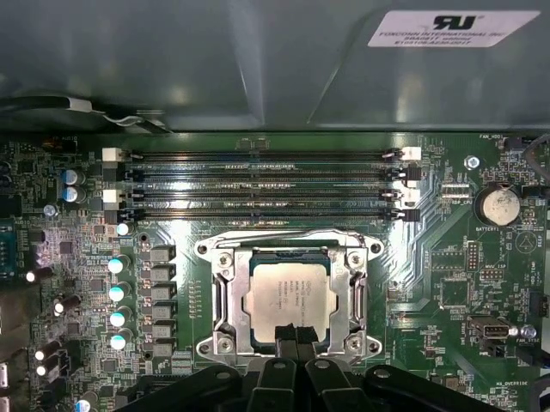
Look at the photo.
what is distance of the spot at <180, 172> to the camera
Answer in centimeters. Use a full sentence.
From where the picture was taken, the spot at <180, 172> is about 18.3 centimeters away.
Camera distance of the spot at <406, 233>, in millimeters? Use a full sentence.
From the viewpoint of this photo, the spot at <406, 233> is 188 millimeters away.
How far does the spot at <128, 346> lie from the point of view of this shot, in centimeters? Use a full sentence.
Relative to the camera, the spot at <128, 346> sits at a depth of 19.1 centimeters.
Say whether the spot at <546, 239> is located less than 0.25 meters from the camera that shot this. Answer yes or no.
yes
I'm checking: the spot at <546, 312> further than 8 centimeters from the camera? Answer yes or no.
yes
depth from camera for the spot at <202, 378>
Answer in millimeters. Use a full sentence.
Measured from the camera, the spot at <202, 378> is 102 millimeters away.
